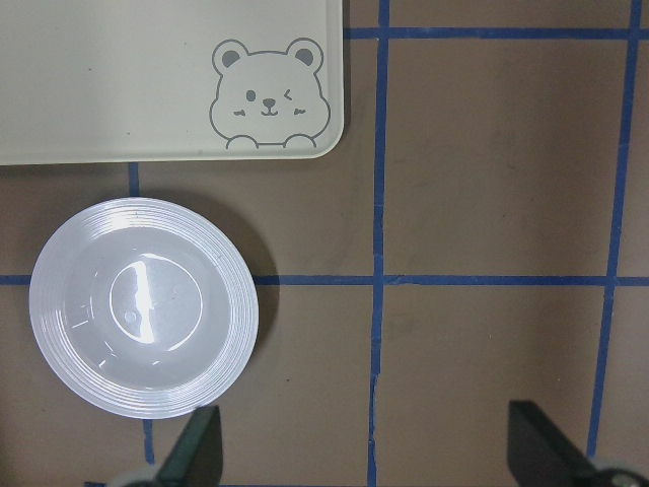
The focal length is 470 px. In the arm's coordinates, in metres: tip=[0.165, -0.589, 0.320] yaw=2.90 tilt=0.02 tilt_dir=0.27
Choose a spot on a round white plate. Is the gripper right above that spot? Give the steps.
Round white plate: at (145, 309)
Spot straight below the gripper: (345, 268)
Gap right in the picture ≈ -0.206 m
Gap up in the picture ≈ -0.041 m
Picture right, in the arm's axes = (cos(yaw), sin(yaw)) = (cos(2.90), sin(2.90)) = (-0.971, 0.239)
Picture up, in the arm's axes = (-sin(yaw), cos(yaw)) = (-0.239, -0.971)
Move = gap right · picture right + gap up · picture up = -0.206 · (-0.971, 0.239) + (-0.041) · (-0.239, -0.971) = (0.210, -0.009) m
Target = tip + move = (0.165, -0.589) + (0.210, -0.009) = (0.375, -0.598) m
Length of the move = √(0.210² + (-0.009)²) = 0.210 m
Lined up (within 0.02 m)? 0.210 ≥ 0.02, so no
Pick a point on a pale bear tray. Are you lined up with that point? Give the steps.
Pale bear tray: at (116, 80)
Spot straight below the gripper: (345, 268)
Gap right in the picture ≈ -0.217 m
Gap up in the picture ≈ 0.187 m
Picture right, in the arm's axes = (cos(yaw), sin(yaw)) = (cos(2.90), sin(2.90)) = (-0.971, 0.239)
Picture up, in the arm's axes = (-sin(yaw), cos(yaw)) = (-0.239, -0.971)
Move = gap right · picture right + gap up · picture up = -0.217 · (-0.971, 0.239) + 0.187 · (-0.239, -0.971) = (0.166, -0.233) m
Target = tip + move = (0.165, -0.589) + (0.166, -0.233) = (0.331, -0.822) m
Length of the move = √(0.166² + (-0.233)²) = 0.286 m
Lined up (within 0.02 m)? 0.286 ≥ 0.02, so no
